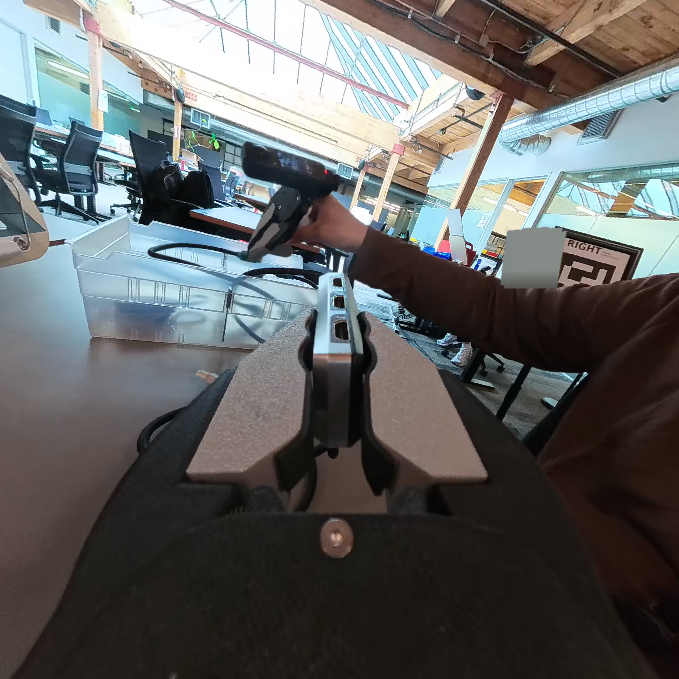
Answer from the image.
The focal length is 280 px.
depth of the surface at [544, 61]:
11.5 ft
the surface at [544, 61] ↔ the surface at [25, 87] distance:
25.5 ft
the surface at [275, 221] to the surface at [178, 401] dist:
1.0 ft
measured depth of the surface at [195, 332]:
1.1 ft
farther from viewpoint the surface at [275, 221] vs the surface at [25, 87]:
the surface at [25, 87]
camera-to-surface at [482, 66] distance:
11.5 ft
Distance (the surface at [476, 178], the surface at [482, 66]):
4.0 ft
